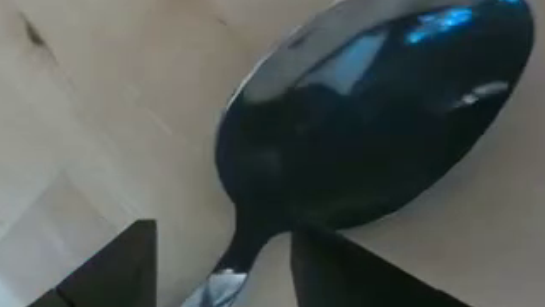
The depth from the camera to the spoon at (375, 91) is four inches.
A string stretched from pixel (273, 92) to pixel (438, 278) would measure two inches.
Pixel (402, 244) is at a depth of four inches.
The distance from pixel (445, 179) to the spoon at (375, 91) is one inch.
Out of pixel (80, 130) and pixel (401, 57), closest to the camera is pixel (401, 57).
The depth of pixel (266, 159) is four inches.
